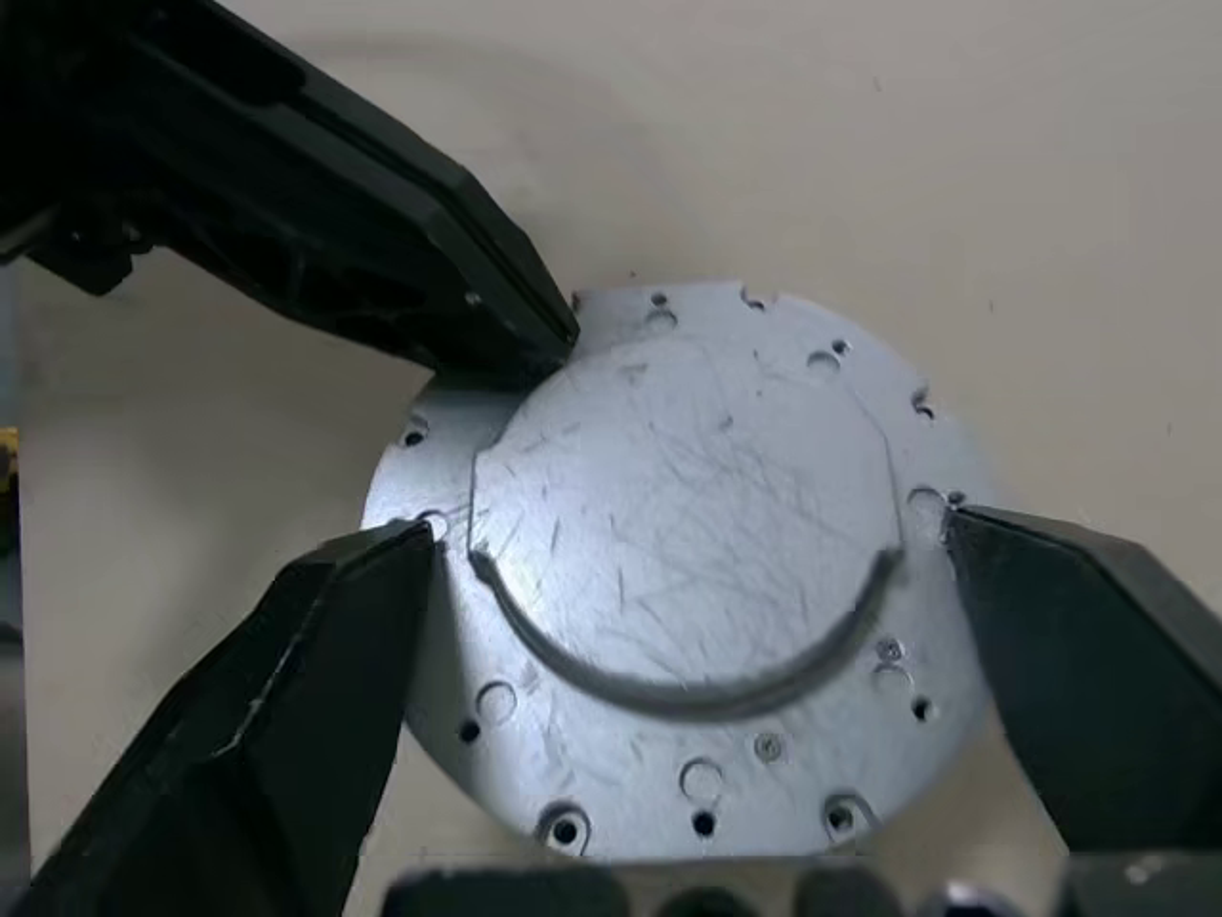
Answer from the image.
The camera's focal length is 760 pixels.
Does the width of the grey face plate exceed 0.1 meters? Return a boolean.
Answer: false
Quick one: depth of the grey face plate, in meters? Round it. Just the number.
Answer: 0.09
